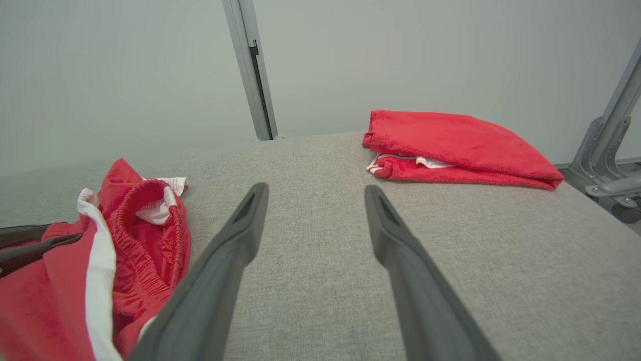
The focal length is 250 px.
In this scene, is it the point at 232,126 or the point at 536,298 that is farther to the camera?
the point at 232,126

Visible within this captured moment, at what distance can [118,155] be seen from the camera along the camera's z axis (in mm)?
749

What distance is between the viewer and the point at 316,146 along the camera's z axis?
1.268ft

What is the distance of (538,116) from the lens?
69.1 cm

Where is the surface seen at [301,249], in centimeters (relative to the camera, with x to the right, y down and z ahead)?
(-1.5, 6.3, 21.3)

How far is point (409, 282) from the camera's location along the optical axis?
0.07 m

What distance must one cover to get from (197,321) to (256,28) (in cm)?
66.2

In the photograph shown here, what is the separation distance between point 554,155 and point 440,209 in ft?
2.72

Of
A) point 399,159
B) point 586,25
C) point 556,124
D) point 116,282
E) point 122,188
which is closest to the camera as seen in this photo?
point 116,282

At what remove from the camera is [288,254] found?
8.26 inches

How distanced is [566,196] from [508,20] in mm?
535

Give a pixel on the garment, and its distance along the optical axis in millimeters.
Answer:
[135,241], 199 millimeters

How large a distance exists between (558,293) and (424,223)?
104 mm

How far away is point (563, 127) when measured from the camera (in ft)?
2.32

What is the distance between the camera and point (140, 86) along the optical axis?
64.2 centimetres

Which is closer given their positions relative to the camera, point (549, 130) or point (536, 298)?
point (536, 298)

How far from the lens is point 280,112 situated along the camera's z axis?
0.69 m

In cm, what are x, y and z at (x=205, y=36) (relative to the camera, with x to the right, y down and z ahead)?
(-27.3, -34.1, 58.2)
